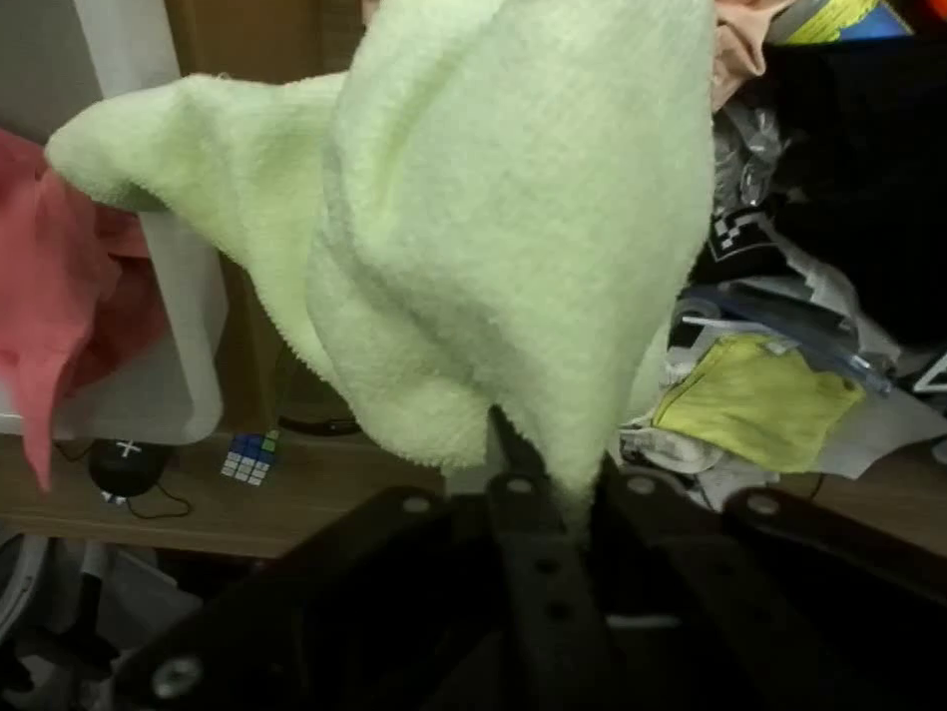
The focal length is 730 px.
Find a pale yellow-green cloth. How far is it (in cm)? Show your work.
Pixel: (755, 404)
Edge pixels: (691, 373), (833, 427)
Apparent size = √((833 - 691)² + (427 - 373)²) = 152 px
Physical size ≈ 15.3 cm
Distance = focal length · physical size / apparent size = 730 · 15.3 / 152 = 73.5 cm
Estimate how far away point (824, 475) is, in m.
0.874
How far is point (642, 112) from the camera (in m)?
0.119
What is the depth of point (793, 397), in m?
0.744
